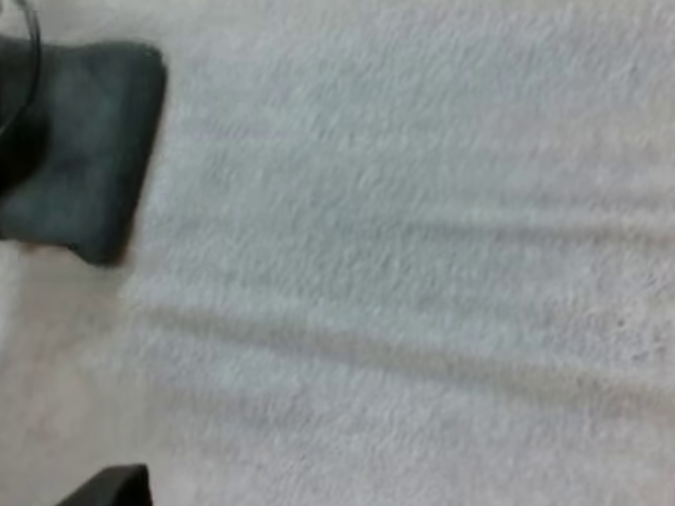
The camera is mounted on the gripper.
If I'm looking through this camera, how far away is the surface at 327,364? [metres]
0.487 m.
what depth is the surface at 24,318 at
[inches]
24.7 in.
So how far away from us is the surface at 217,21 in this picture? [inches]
23.8 in.
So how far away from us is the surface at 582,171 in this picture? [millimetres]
433 mm.
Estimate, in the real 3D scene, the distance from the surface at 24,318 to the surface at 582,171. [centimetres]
39.0 cm.
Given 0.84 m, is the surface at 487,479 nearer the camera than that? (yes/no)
Yes.
